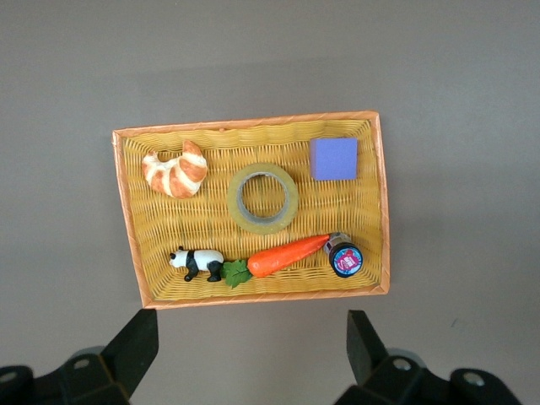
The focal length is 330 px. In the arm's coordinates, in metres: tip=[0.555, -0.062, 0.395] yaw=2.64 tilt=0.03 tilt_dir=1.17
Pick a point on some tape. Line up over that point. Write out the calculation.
Tape: at (259, 225)
Spot straight below the gripper: (266, 214)
Gap right in the image ≈ -0.010 m
Gap up in the image ≈ -0.009 m
Image right, in the arm's axes = (cos(yaw), sin(yaw)) = (cos(2.64), sin(2.64)) = (-0.877, 0.481)
Image up, in the arm's axes = (-sin(yaw), cos(yaw)) = (-0.481, -0.877)
Move = gap right × image right + gap up × image up = -0.010 × (-0.877, 0.481) + (-0.009) × (-0.481, -0.877) = (0.013, 0.003) m
Target = tip + move = (0.555, -0.062) + (0.013, 0.003) = (0.568, -0.059) m
Distance to move = √(0.013² + 0.003²) = 0.013 m
Lined up already (within 0.02 m)? 0.013 < 0.02, so yes
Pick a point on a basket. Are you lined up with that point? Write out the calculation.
Basket: at (162, 223)
Spot straight below the gripper: (266, 214)
Gap right in the image ≈ -0.176 m
Gap up in the image ≈ -0.008 m
Image right, in the arm's axes = (cos(yaw), sin(yaw)) = (cos(2.64), sin(2.64)) = (-0.877, 0.481)
Image up, in the arm's axes = (-sin(yaw), cos(yaw)) = (-0.481, -0.877)
Move = gap right × image right + gap up × image up = -0.176 × (-0.877, 0.481) + (-0.008) × (-0.481, -0.877) = (0.158, -0.078) m
Target = tip + move = (0.555, -0.062) + (0.158, -0.078) = (0.713, -0.140) m
Distance to move = √(0.158² + (-0.078)²) = 0.176 m
Lined up (within 0.02 m)? 0.176 ≥ 0.02, so no
